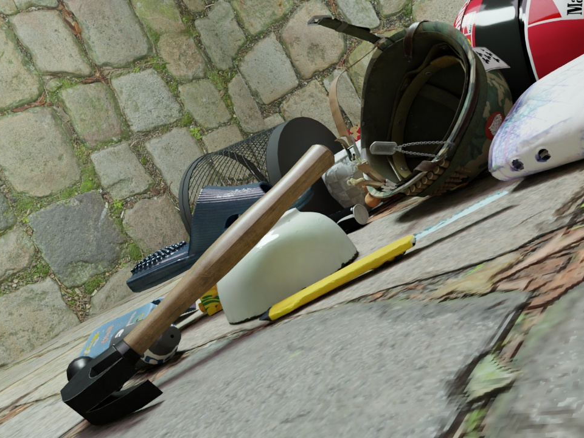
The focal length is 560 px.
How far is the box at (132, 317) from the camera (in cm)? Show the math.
Edge pixels: (79, 354), (194, 305)
Real size: about 18.5 cm
Size in pixels = sqrt((194 - 79)^2 + (354 - 305)^2) = 125 px
Distance = focal length * real size / size in pixels = 560 * 18.5 / 125 = 82.9 cm
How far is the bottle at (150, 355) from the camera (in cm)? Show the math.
Edge pixels: (110, 344), (179, 344)
Real size: about 6.9 cm
Size in pixels = 179 - 110 = 69 px
Distance = focal length * real size / size in pixels = 560 * 6.9 / 69 = 56.0 cm
